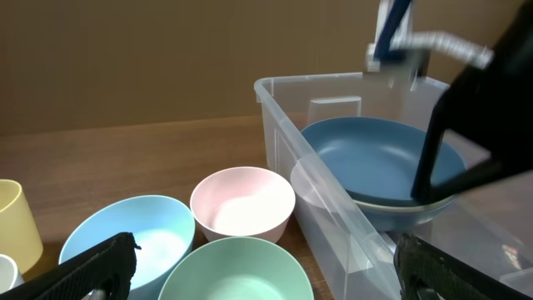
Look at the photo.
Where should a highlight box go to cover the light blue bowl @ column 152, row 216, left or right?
left
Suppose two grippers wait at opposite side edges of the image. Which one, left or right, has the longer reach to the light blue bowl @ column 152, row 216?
right
